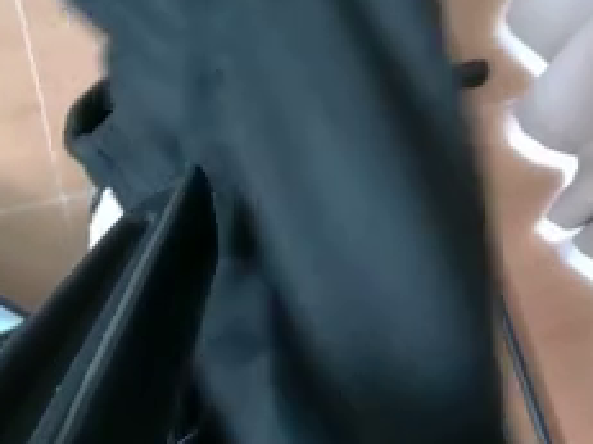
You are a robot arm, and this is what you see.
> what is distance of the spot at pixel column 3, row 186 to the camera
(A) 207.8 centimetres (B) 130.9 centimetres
B
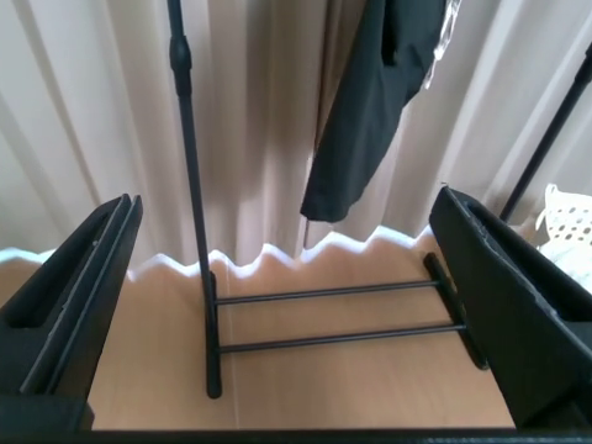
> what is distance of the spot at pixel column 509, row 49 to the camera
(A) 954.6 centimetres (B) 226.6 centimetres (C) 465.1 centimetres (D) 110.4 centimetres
D
